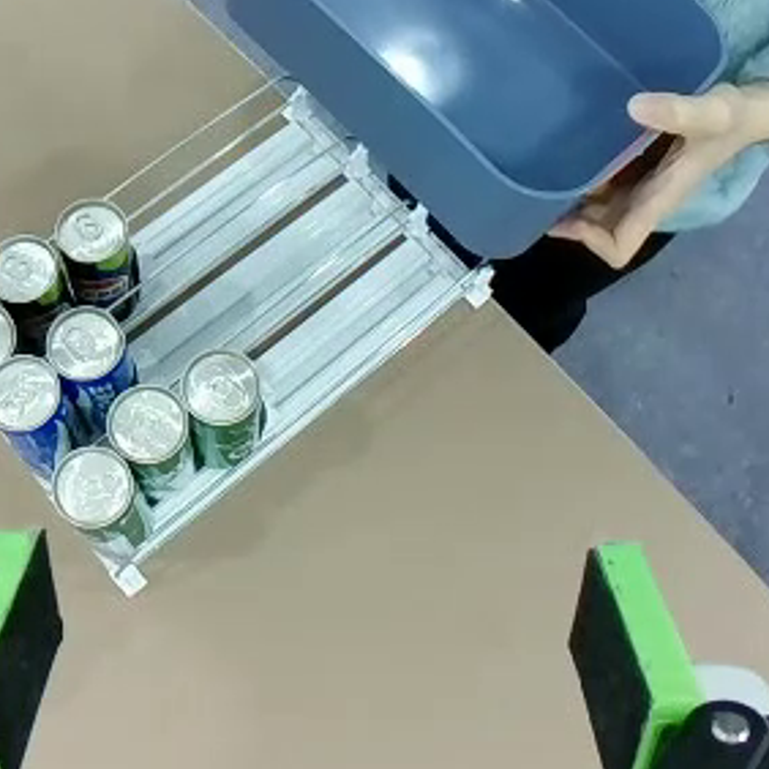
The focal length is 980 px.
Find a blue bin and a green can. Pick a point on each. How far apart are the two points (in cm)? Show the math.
Blue bin: pixel (456, 9), depth ≈ 67.2 cm
Green can: pixel (222, 385), depth ≈ 62.0 cm
Difference in the image plane ≈ 30.5 cm
Depth difference = 67.2 - 62.0 = 5.2 cm
Total distance = √(difference in the image plane² + depth difference²) = √(30.5² + 5.2²) = 30.9 cm
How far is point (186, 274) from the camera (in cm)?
79.9
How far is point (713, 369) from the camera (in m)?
1.780
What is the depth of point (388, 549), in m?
0.719
